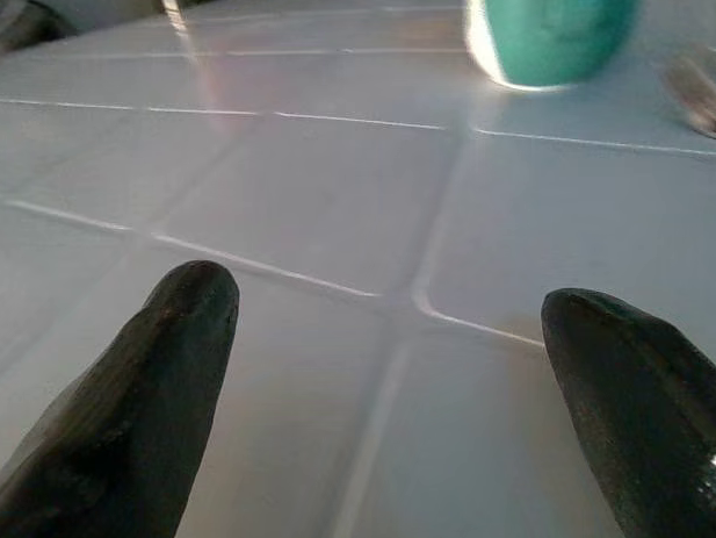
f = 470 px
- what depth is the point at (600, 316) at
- 3.2 inches.
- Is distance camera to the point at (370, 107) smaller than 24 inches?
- Yes.
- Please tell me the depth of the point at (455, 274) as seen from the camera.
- 5.6 inches.
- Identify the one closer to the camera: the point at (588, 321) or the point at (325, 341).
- The point at (588, 321).
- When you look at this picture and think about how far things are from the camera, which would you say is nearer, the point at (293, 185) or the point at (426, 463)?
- The point at (426, 463).
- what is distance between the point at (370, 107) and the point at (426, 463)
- 7.9 inches.
